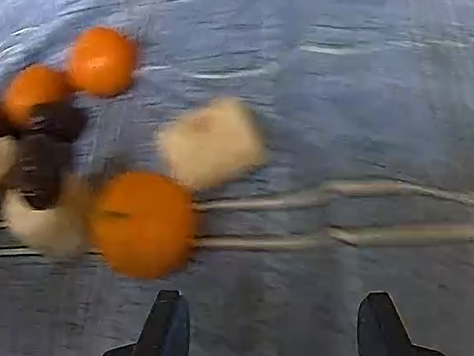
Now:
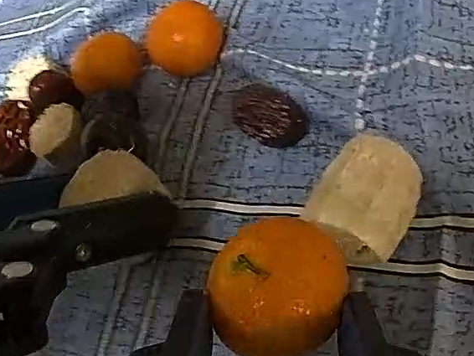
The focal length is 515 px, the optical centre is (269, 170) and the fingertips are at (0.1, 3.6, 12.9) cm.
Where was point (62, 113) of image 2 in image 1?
[1, 146]
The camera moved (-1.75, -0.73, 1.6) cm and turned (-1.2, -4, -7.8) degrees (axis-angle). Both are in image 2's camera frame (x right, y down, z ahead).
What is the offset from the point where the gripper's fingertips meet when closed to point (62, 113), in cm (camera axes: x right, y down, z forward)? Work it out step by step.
Match in image 1: (1, 146)
Lens distortion: too large to triangulate
Depth ≈ 21.7 cm
Right of the camera ≈ -9.3 cm
Down from the camera ≈ -2.5 cm
From the fingertips = (right, down, depth) - fingertips = (-9.3, -2.5, 21.7) - (0.1, 3.6, 12.9) = (-9.4, -6.1, 8.8) cm
Between the fingers? no
